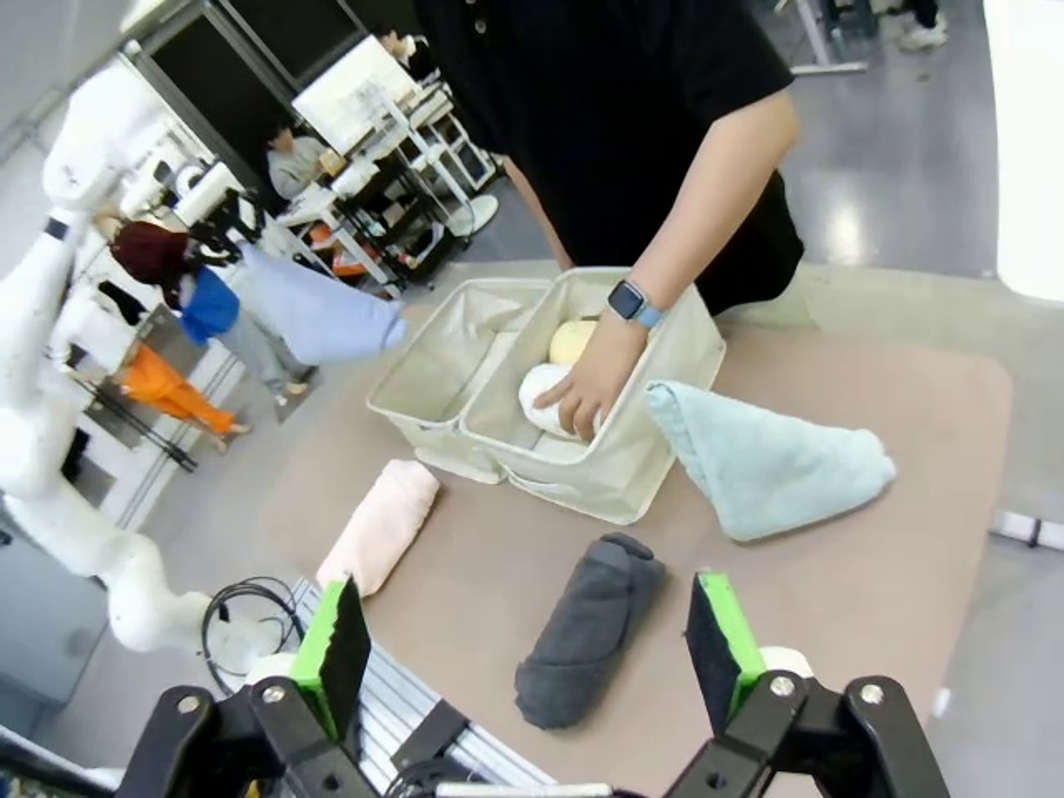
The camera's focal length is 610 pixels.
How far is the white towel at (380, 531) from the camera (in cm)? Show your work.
Physical span ≈ 9.1 cm
Edges: (352, 514), (406, 547)
Apparent span = √((406 - 352)² + (547 - 514)²) = 63 px
Distance from the camera = focal length × physical span / apparent span = 610 × 9.1 / 63 = 88.1 cm
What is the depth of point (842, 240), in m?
1.942
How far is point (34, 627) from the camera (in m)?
2.942
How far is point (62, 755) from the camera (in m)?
2.714
